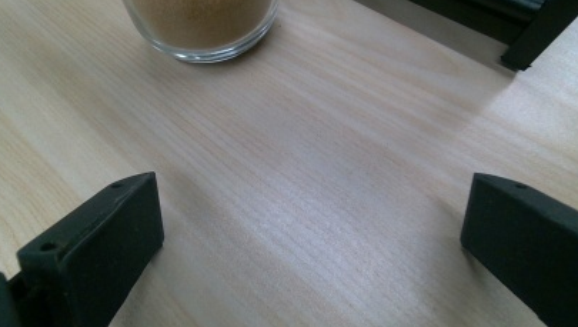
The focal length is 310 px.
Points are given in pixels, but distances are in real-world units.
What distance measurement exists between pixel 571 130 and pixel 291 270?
0.147m

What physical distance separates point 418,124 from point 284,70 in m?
0.073

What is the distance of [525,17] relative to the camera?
0.480 feet

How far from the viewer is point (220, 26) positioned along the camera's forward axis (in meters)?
0.140

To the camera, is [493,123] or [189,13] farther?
[493,123]

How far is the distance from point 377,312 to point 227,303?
5.6 cm

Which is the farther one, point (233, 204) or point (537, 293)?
point (233, 204)

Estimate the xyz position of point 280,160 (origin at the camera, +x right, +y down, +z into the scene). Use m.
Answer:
(-0.004, -0.001, 0.142)

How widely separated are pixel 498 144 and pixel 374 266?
0.084 meters

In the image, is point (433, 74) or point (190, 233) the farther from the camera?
point (433, 74)

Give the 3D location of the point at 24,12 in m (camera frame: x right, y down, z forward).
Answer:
(-0.160, -0.091, 0.184)

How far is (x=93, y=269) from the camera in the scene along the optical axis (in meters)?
0.063

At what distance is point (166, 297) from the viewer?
0.116 metres

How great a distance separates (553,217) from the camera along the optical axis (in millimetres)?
68

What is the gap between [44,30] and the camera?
177 mm

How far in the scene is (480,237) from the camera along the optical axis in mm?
89

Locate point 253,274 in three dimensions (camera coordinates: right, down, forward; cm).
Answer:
(-1.4, 4.4, 12.1)

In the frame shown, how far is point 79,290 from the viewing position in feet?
0.195

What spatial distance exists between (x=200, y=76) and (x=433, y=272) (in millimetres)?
142

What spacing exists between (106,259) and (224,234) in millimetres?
62

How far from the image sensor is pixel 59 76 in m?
0.163

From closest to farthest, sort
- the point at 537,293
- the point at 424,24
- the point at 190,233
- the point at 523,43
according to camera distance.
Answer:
the point at 537,293 → the point at 190,233 → the point at 523,43 → the point at 424,24

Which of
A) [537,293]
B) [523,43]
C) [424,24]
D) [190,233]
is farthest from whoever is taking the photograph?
[424,24]
